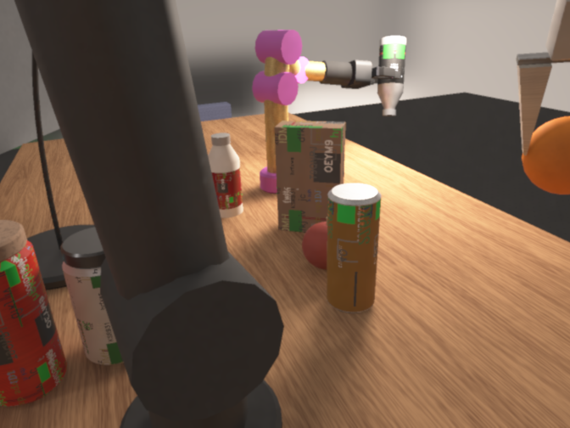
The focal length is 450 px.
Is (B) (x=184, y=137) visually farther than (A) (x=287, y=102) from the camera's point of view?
No

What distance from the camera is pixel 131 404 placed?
13.30 inches

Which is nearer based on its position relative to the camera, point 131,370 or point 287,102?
point 131,370

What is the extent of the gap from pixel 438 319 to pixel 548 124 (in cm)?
22.1

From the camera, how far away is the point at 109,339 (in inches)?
16.01

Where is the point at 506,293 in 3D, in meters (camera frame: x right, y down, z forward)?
(0.249, 0.089, 0.523)

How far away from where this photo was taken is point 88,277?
0.38m

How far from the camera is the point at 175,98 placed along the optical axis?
20.9 cm

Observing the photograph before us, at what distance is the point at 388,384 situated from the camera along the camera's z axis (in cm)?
40.1

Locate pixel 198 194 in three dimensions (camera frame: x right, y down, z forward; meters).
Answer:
(-0.046, -0.010, 0.232)

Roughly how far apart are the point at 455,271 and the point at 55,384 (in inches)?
18.05

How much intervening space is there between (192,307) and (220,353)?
0.124 ft

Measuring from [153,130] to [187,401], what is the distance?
15.3cm

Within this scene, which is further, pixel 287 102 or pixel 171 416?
pixel 287 102

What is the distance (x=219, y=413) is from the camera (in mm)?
289

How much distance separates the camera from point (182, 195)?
0.22 m

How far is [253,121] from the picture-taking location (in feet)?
4.48
